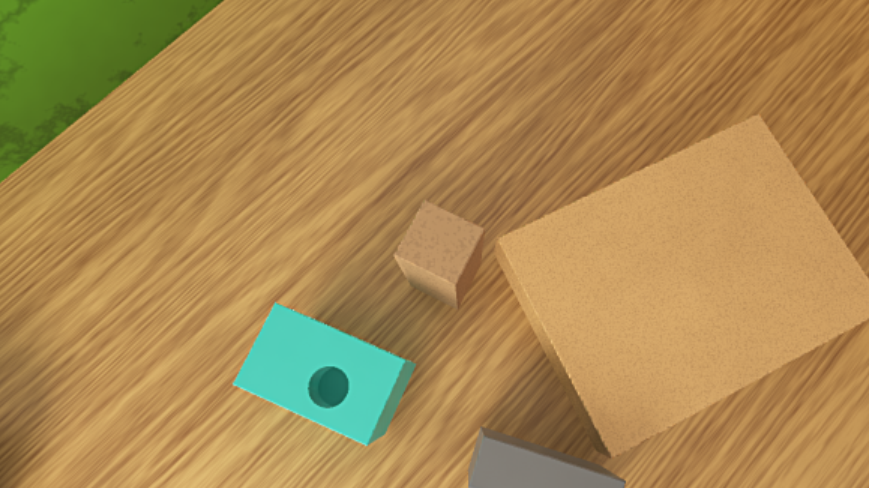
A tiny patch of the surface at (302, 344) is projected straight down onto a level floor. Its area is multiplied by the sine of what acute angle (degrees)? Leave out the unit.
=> 90
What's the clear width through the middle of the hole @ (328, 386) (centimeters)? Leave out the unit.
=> 2.2
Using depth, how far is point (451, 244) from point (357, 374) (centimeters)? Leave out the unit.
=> 8.8
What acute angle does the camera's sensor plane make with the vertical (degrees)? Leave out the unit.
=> 75
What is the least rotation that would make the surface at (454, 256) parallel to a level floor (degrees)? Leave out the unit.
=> 0
